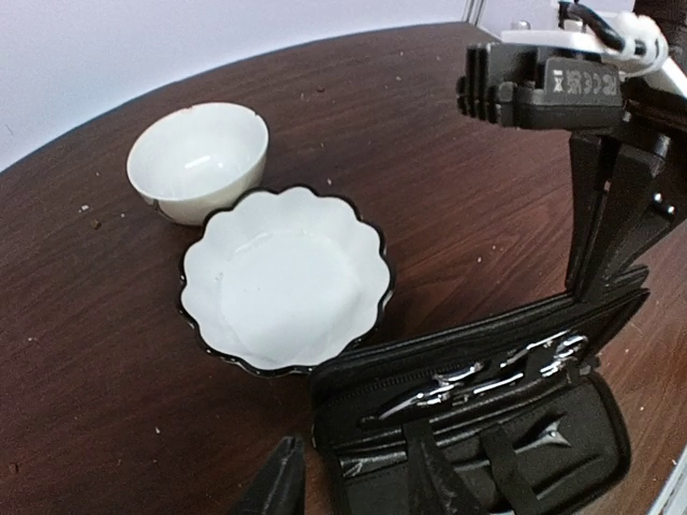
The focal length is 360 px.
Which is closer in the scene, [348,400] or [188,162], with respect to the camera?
[348,400]

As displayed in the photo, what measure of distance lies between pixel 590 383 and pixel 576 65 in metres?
0.248

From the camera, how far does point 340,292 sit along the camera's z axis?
0.258m

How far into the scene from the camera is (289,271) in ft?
0.856

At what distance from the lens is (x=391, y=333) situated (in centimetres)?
25.3

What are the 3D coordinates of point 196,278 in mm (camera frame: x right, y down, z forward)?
(-105, 7, 229)

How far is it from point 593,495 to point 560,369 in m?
0.108

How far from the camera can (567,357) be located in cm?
19.5

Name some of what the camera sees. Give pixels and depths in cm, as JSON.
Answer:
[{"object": "flat black rectangular zip case", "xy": [505, 472], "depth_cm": 19.8}, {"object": "dark brown wooden table", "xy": [429, 129], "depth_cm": 37.9}]

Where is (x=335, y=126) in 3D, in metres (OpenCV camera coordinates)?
(-0.018, -0.153, 0.369)

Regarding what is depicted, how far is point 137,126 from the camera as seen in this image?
1.179 feet

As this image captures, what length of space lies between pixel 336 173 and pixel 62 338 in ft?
0.934

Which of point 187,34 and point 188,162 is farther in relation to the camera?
point 187,34

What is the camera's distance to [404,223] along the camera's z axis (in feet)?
0.999

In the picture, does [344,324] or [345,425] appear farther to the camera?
[344,324]

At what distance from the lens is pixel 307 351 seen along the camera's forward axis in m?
0.232

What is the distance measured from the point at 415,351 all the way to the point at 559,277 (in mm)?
222

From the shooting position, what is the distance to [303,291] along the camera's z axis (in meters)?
0.255
